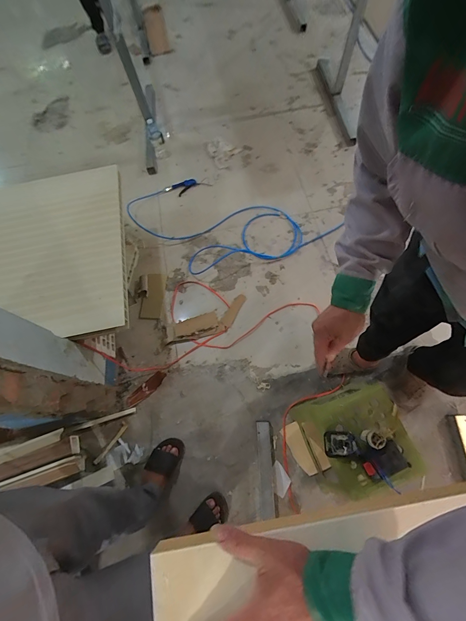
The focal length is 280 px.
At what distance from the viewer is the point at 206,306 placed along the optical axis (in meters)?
1.341

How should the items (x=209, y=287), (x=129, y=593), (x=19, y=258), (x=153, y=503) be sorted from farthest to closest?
(x=209, y=287) → (x=19, y=258) → (x=153, y=503) → (x=129, y=593)

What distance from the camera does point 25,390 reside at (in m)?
0.728

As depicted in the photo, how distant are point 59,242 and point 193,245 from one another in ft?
1.984

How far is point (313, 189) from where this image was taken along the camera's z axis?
162.0 cm

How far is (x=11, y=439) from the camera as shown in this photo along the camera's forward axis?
1126 mm

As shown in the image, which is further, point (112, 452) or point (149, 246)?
point (149, 246)

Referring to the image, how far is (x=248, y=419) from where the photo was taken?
114.9 centimetres

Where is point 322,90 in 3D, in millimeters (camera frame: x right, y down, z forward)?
(570, -1409, 1808)

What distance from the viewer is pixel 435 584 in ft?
0.698

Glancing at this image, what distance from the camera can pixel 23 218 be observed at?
1.135 metres

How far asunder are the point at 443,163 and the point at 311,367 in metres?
1.071

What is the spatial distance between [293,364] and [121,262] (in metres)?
0.810

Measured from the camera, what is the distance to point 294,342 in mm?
1260

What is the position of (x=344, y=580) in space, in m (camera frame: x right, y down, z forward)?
(0.102, 0.249, 0.260)

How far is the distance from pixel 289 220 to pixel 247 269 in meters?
0.379

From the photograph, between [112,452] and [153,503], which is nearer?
[153,503]

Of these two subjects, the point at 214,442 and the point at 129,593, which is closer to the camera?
the point at 129,593

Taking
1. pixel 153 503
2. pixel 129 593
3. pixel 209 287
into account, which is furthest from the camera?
pixel 209 287

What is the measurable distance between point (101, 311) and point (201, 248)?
68.7 centimetres

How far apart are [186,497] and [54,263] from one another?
100.4 centimetres

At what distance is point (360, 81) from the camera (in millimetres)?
1983

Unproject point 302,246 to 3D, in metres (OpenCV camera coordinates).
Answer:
(0.358, -0.330, 1.451)
